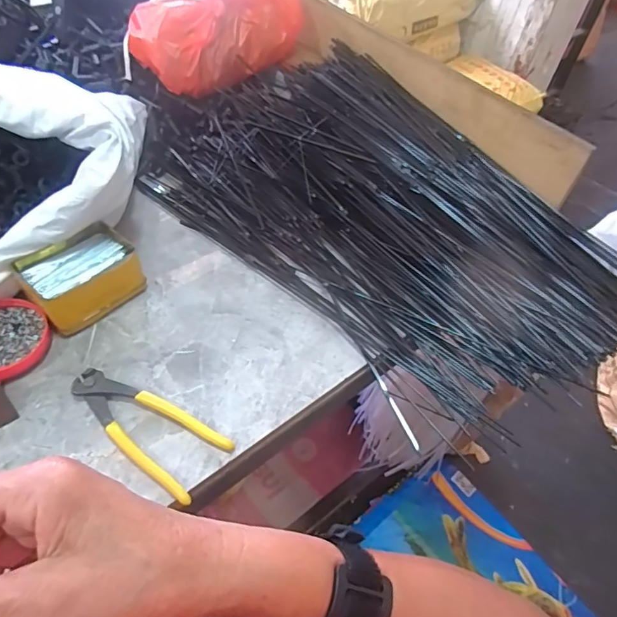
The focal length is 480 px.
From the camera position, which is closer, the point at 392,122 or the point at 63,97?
the point at 63,97

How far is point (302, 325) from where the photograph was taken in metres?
0.540

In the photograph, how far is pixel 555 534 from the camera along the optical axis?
1.225m

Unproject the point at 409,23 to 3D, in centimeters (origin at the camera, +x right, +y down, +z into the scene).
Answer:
(38.3, -108.2, 184.7)

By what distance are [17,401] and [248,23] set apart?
610 mm

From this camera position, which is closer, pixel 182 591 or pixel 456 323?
pixel 182 591

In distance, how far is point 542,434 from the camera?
4.475 ft

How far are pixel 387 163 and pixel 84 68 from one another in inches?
18.85

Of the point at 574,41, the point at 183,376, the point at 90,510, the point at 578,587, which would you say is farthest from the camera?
the point at 574,41

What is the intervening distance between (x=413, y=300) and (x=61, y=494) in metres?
0.443

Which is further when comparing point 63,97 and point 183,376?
point 63,97

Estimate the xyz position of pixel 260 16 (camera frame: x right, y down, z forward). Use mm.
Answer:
(-71, -437, 724)

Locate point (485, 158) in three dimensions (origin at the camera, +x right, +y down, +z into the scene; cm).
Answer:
(23.4, -19.8, 64.2)

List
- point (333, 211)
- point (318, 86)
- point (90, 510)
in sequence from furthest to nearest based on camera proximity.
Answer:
1. point (318, 86)
2. point (333, 211)
3. point (90, 510)

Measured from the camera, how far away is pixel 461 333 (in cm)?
54.2

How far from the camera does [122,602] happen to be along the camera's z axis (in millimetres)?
191

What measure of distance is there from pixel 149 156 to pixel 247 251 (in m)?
0.236

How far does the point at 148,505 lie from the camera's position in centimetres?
21.7

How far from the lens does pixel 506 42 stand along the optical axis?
6.650ft

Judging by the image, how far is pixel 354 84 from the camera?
27.19 inches

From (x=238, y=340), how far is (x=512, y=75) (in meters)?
1.958

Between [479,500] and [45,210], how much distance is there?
3.820 ft

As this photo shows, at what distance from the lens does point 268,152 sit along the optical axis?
686 millimetres
